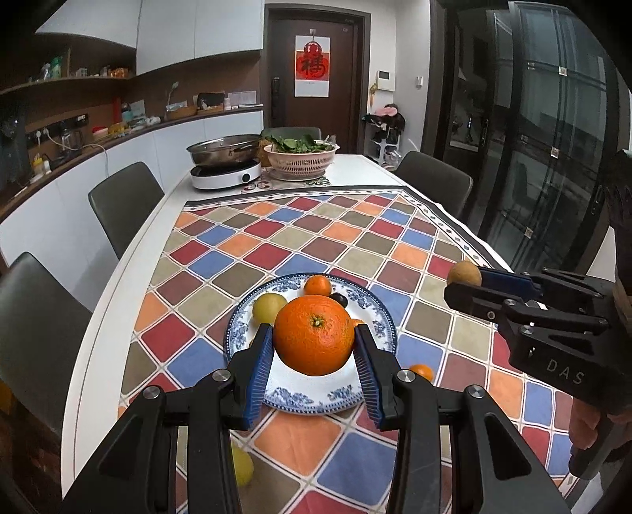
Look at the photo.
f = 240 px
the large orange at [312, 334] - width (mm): 37
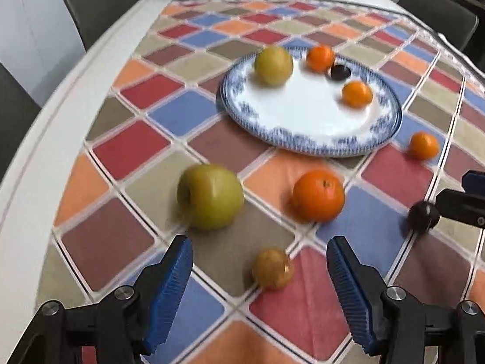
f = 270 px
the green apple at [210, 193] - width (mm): 46
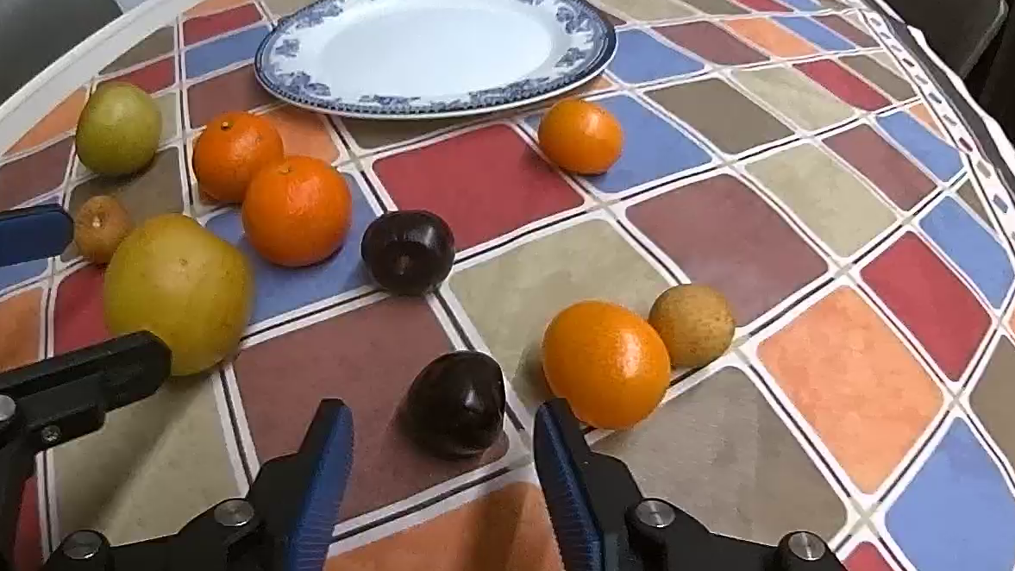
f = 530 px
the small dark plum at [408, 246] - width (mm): 30
